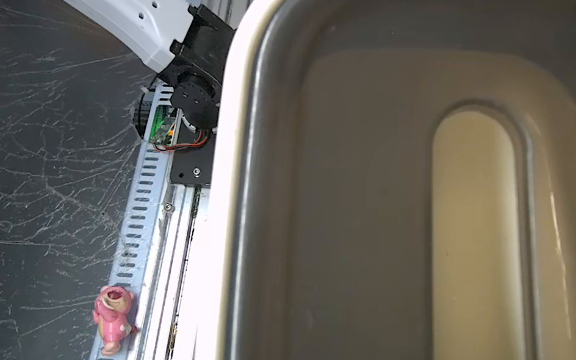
How much is the distance from the point at (64, 342) to the point at (395, 63)?
Options: 87.6 centimeters | 49.4 centimeters | 275.2 centimeters | 155.3 centimeters
49.4 centimeters
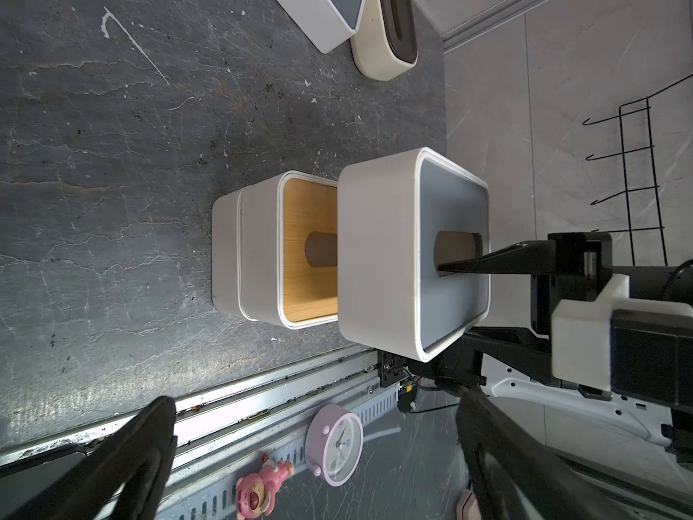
How much is the distance from the point at (282, 56) to the point at (235, 123)?
Options: 25.1 centimeters | 12.6 centimeters | 17.8 centimeters
12.6 centimeters
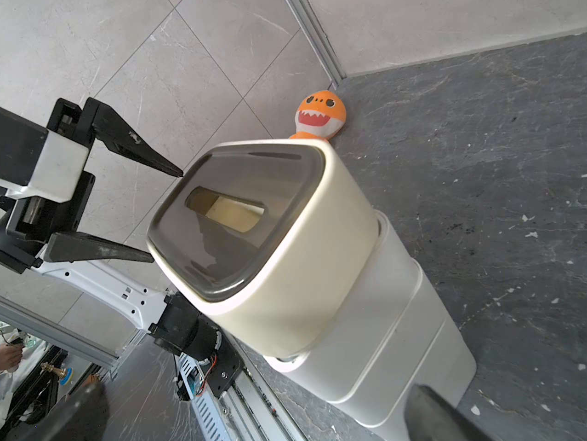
How much is the distance from the point at (150, 159) to the point at (88, 314)?
Options: 68.0 centimeters | 36.7 centimeters
68.0 centimeters
